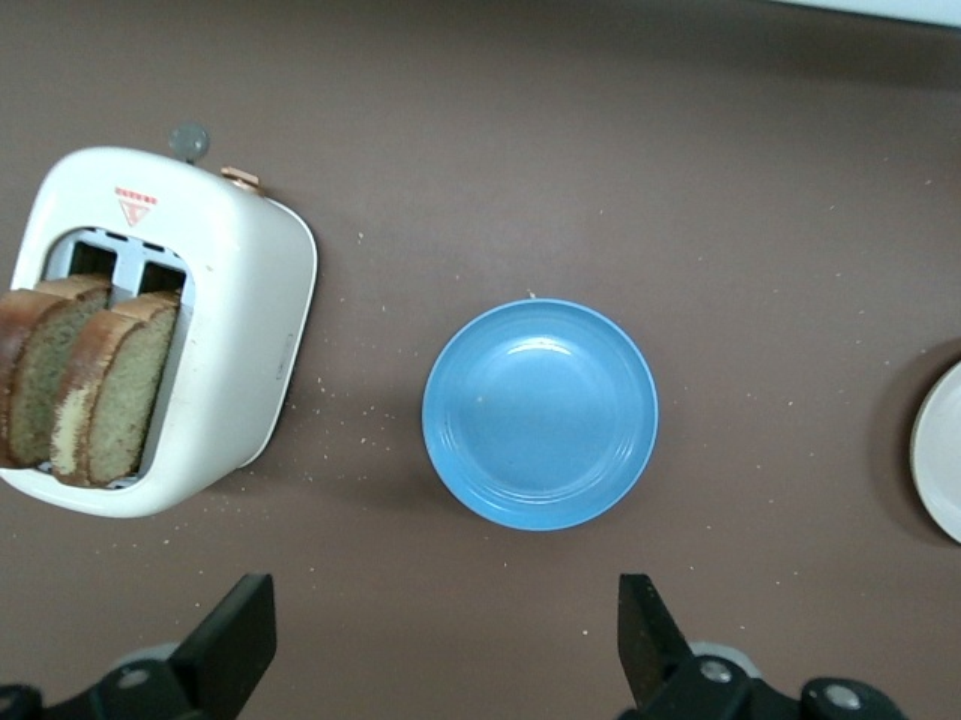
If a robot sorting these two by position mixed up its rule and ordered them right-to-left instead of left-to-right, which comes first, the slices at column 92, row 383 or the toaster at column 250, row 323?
the toaster
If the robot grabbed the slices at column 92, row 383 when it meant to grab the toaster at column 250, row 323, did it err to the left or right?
left
